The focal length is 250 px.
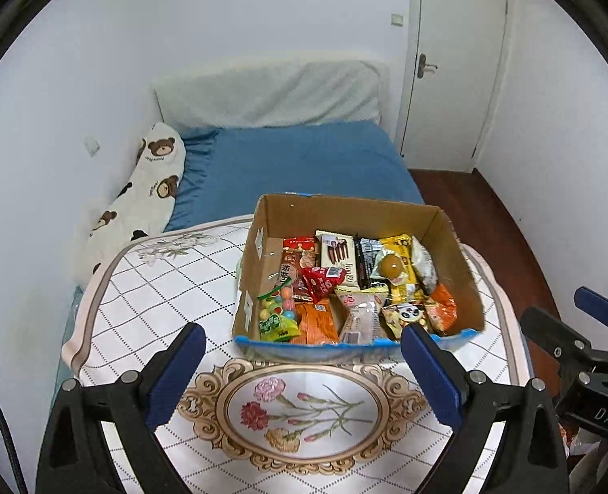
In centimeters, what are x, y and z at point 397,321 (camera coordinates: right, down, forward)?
(13.5, 10.7, 33.1)

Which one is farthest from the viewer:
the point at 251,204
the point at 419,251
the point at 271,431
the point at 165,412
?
the point at 251,204

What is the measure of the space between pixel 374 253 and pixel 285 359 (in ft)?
0.737

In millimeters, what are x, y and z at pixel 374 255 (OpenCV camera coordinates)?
(118, 14, 408)

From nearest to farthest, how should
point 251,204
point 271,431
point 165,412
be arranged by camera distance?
point 165,412 → point 271,431 → point 251,204

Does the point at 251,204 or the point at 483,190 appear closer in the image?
the point at 251,204

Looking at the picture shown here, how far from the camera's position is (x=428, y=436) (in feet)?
0.858

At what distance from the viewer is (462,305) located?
317mm

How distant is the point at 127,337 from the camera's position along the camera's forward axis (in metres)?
0.311

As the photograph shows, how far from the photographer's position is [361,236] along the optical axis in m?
0.450

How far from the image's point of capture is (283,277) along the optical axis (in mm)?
385

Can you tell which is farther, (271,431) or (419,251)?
(419,251)

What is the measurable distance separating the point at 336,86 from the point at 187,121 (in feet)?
3.093

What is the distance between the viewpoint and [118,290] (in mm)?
354

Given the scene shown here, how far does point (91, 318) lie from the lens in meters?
0.307

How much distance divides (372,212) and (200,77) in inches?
54.51

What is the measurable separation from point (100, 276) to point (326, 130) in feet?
4.357

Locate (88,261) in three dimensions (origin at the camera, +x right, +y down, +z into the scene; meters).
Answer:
(-0.823, 0.055, 0.689)

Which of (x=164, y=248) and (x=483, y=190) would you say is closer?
(x=164, y=248)

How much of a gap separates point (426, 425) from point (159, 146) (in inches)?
57.84

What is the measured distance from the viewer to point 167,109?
1.232 metres

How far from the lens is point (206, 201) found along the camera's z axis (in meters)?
1.014

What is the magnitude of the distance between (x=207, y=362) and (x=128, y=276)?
22.4 centimetres
